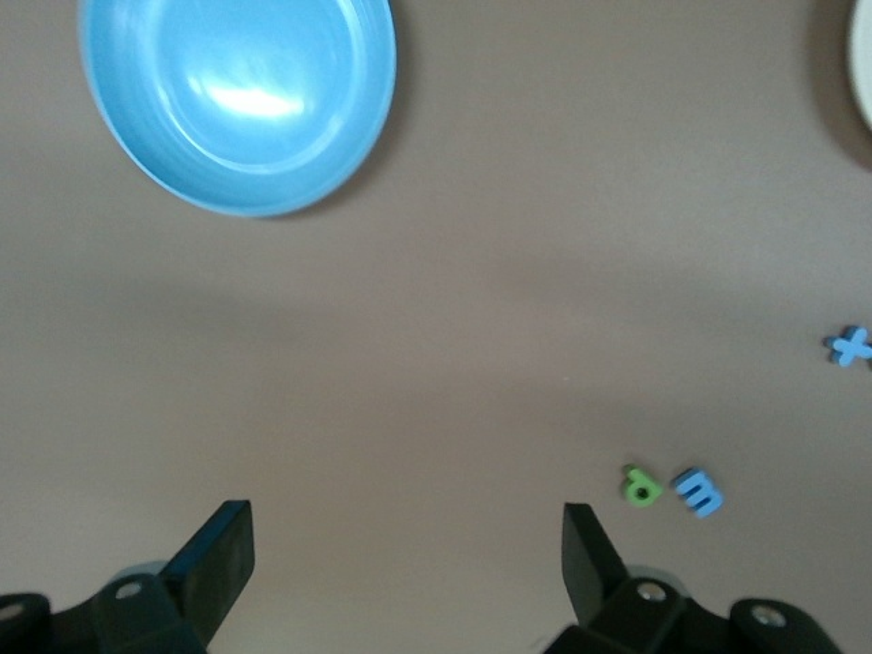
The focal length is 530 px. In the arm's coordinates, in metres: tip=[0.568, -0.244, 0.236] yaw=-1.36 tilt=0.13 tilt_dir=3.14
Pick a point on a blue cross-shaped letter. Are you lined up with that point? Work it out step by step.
Blue cross-shaped letter: at (852, 346)
Spot straight below the gripper: (435, 348)
Gap right in the picture ≈ 0.306 m
Gap up in the picture ≈ -0.001 m
Picture right, in the arm's axes = (cos(yaw), sin(yaw)) = (cos(-1.36), sin(-1.36)) = (0.209, -0.978)
Picture up, in the arm's axes = (-sin(yaw), cos(yaw)) = (0.978, 0.209)
Move = gap right × picture right + gap up × picture up = 0.306 × (0.209, -0.978) + (-0.001) × (0.978, 0.209) = (0.063, -0.299) m
Goal = tip + move = (0.568, -0.244) + (0.063, -0.299) = (0.631, -0.543) m
Distance to move = √(0.063² + (-0.299)²) = 0.306 m
Lined up (within 0.02 m)? 0.306 ≥ 0.02, so no
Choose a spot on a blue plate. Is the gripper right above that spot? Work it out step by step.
Blue plate: at (250, 105)
Spot straight below the gripper: (435, 348)
Gap right in the picture ≈ -0.121 m
Gap up in the picture ≈ 0.172 m
Picture right, in the arm's axes = (cos(yaw), sin(yaw)) = (cos(-1.36), sin(-1.36)) = (0.209, -0.978)
Picture up, in the arm's axes = (-sin(yaw), cos(yaw)) = (0.978, 0.209)
Move = gap right × picture right + gap up × picture up = -0.121 × (0.209, -0.978) + 0.172 × (0.978, 0.209) = (0.143, 0.154) m
Goal = tip + move = (0.568, -0.244) + (0.143, 0.154) = (0.711, -0.090) m
Distance to move = √(0.143² + 0.154²) = 0.210 m
Lined up (within 0.02 m)? 0.210 ≥ 0.02, so no
